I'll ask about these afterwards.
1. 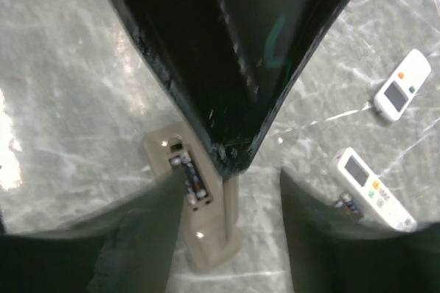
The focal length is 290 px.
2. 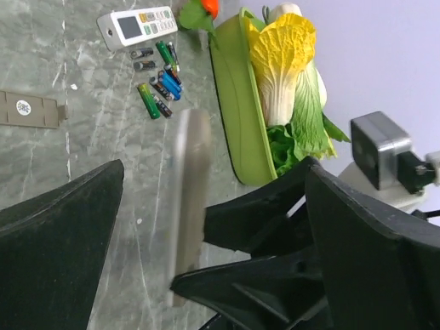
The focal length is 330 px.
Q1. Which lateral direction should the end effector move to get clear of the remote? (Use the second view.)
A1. right

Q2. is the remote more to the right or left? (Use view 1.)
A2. right

